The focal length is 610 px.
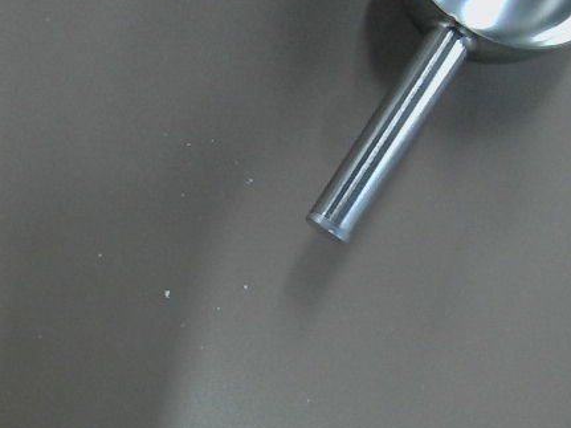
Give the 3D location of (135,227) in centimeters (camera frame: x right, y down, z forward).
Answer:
(-7.1, 0.6, 28.5)

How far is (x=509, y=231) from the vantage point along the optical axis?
29.2cm

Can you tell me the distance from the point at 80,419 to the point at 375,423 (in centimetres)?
14.0

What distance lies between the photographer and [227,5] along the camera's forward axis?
28.5cm

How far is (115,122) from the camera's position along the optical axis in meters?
0.283

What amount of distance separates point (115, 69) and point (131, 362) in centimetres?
13.8

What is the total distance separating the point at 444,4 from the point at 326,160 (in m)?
0.084

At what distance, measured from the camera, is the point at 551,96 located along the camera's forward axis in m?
0.292

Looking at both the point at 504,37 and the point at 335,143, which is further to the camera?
the point at 335,143

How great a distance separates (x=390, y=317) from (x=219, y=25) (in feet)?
0.518

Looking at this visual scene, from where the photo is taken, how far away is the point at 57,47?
0.924 feet

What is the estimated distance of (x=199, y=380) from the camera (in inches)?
11.33

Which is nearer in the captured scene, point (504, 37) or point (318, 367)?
point (504, 37)

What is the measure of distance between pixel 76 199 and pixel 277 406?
0.448ft

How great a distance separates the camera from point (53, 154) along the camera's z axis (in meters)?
0.283

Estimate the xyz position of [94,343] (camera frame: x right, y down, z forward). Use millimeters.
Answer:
(-91, 62, 285)

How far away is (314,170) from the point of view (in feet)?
0.945

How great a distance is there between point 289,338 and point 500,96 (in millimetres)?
149

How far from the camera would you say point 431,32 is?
0.807 ft

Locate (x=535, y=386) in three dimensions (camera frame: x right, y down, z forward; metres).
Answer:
(0.117, 0.081, 0.294)

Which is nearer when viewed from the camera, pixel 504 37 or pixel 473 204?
pixel 504 37
